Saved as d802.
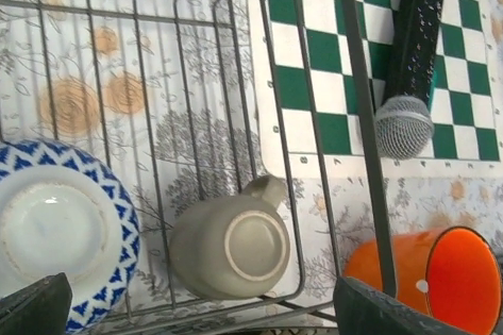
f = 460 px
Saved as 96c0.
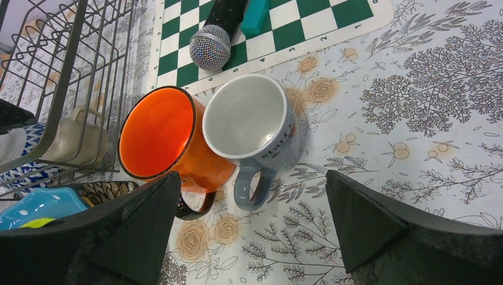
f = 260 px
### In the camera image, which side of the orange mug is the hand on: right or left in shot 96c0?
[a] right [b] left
[a] right

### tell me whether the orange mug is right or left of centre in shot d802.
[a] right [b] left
[a] right

